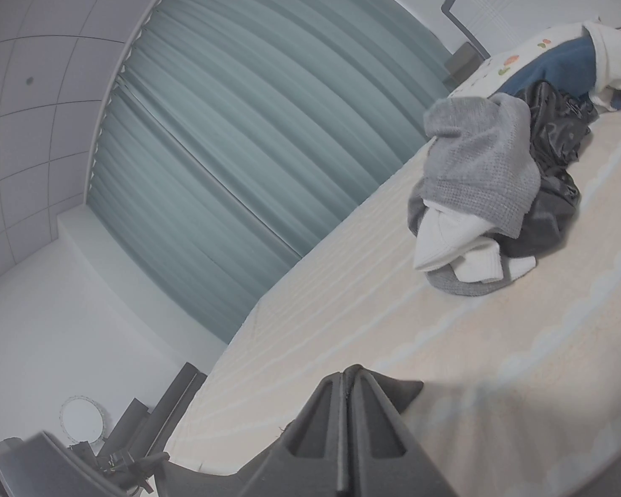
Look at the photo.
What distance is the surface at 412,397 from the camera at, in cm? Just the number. 14.0
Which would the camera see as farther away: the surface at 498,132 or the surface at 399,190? surface at 399,190
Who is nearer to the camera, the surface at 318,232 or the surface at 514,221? surface at 514,221
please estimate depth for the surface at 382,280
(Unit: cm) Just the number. 34.1
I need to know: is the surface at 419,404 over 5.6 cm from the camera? Yes.
